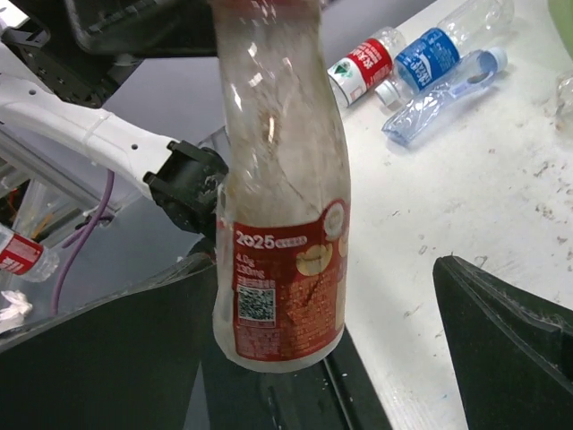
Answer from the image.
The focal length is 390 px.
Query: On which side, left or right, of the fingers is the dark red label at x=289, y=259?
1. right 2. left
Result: 2
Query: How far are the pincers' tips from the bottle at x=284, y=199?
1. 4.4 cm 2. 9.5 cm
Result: 1
